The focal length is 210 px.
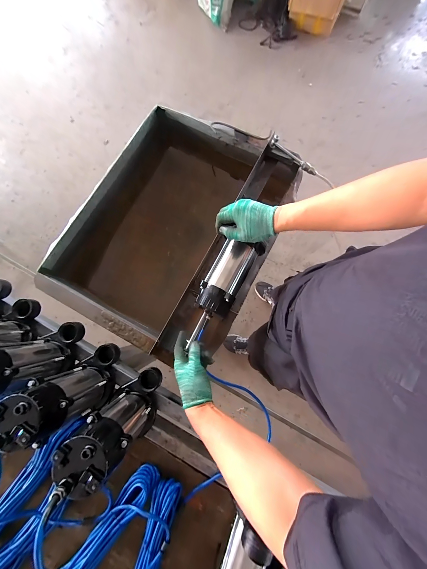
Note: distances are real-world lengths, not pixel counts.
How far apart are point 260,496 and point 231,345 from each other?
102.3 centimetres

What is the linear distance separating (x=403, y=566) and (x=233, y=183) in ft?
3.113

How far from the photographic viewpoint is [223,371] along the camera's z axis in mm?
1319

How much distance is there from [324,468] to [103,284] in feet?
4.988

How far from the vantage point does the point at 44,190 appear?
5.495 ft

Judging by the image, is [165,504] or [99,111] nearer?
[165,504]

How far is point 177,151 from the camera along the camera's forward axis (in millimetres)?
828

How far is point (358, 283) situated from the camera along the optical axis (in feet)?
0.910

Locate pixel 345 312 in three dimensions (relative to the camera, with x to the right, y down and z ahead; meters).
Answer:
(0.174, 0.037, 0.275)

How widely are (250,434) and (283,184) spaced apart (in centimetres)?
79.7

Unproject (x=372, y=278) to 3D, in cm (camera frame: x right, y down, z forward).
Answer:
(19.9, -0.8, 26.1)

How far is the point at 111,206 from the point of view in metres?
0.746

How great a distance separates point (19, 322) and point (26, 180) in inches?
69.21

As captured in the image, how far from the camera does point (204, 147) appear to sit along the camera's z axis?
804mm

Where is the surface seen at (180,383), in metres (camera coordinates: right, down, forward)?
(-0.070, 0.212, 0.443)

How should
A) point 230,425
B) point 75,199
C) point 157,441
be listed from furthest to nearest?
point 75,199 → point 157,441 → point 230,425

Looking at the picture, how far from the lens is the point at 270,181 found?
2.604 feet

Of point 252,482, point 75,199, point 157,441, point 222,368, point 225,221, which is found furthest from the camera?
point 75,199

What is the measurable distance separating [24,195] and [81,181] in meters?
0.461

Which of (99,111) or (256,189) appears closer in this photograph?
(256,189)

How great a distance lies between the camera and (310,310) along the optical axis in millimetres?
342

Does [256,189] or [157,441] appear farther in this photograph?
[256,189]

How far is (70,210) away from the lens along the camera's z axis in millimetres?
1560
